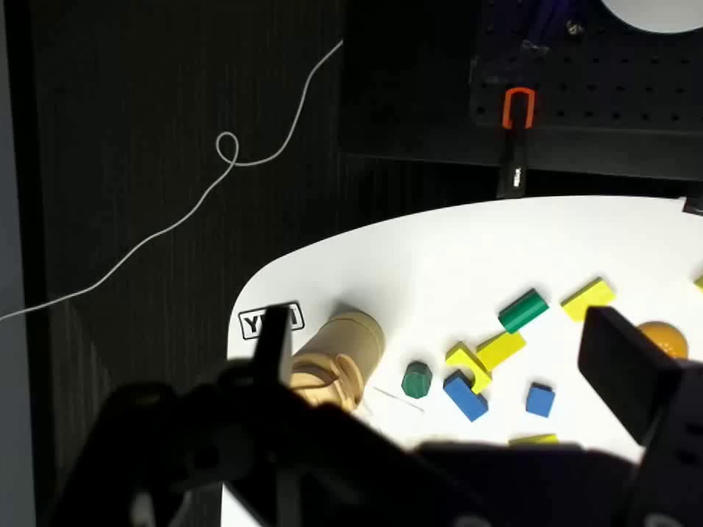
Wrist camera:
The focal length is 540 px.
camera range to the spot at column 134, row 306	6.8ft
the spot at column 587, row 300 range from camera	2.3ft
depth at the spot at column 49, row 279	7.1ft
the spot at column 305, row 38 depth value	5.8ft
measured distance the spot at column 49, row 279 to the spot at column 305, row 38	4.6ft
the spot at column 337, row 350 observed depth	2.1ft
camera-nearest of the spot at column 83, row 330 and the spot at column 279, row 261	The spot at column 279, row 261
